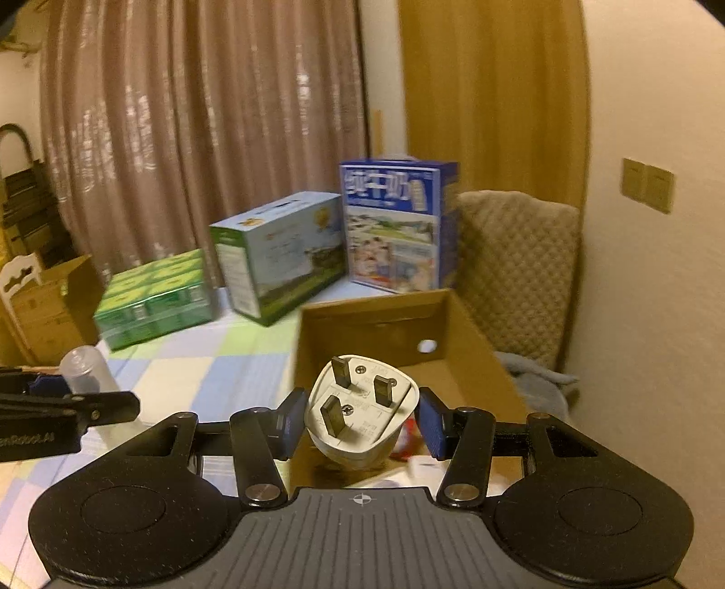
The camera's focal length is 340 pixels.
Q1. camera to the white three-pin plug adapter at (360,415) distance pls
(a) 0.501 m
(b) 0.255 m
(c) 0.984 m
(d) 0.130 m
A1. (d)

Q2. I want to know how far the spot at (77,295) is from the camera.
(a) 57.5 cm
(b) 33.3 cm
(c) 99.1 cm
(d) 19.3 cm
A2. (c)

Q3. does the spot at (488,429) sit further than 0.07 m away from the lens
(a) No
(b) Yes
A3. (b)

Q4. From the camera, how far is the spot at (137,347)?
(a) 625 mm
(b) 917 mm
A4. (a)

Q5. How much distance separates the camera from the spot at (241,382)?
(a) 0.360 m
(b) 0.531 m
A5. (b)

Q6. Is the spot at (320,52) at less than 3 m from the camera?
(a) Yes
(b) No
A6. (a)

